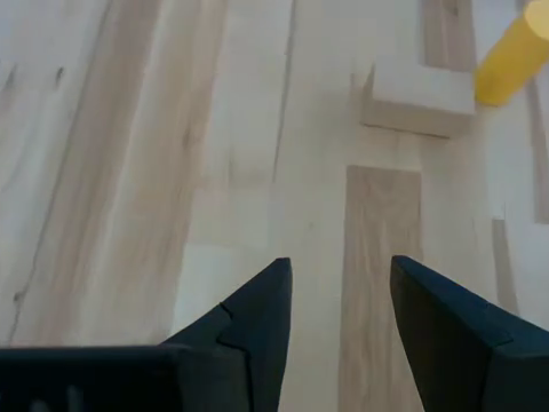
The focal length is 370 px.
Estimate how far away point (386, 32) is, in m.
0.260
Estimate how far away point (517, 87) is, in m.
0.231
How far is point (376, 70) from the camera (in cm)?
21.6
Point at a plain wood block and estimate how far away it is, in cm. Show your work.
Pixel: (419, 96)
Edge pixels: (414, 132), (425, 67)
Span in the image = √((425 - 414)² + (132 - 67)²) = 66 px
Physical span ≈ 3.9 cm
Distance from the camera = focal length · physical span / span in the image = 370 · 3.9 / 66 = 21.9 cm
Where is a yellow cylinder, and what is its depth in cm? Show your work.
Pixel: (543, 29)
Edge pixels: (503, 34), (538, 70)
Span in the image = √((538 - 503)² + (70 - 34)²) = 50 px
Physical span ≈ 2.8 cm
Distance from the camera = focal length · physical span / span in the image = 370 · 2.8 / 50 = 20.7 cm
